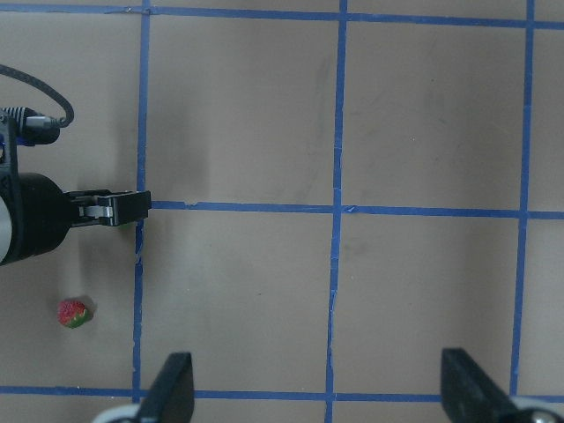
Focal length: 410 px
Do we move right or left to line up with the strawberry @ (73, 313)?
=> left
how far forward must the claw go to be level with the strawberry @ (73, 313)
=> 0.31 m
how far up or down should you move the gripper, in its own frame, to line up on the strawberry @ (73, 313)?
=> 0.09 m down
